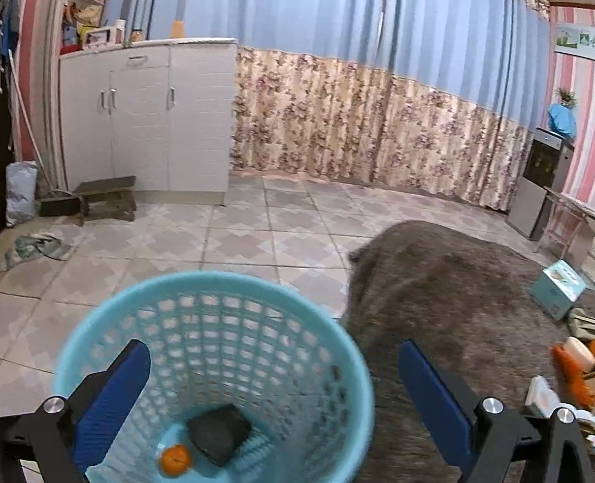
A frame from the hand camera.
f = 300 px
From where this photo was taken, how far away is the brown rug seen at (460, 299) (centimeters)?
33.5 centimetres
From where this photo was taken, how far away is the dark block seen at (219, 433) (centimeters)?
32.1 centimetres
From where this photo was taken, how far away is the low stool seen at (108, 196) (centimeters)?
135.2 centimetres
From where this photo was taken, how far away is the cloth seen at (31, 252) (centimeters)?
99.4 centimetres
From where this photo was taken, how far away is pixel (83, 339) (centimeters)?
20.1 centimetres
From where this photo was taken, how far away is the orange fruit seen at (175, 460) (centimeters)?
29.0 centimetres
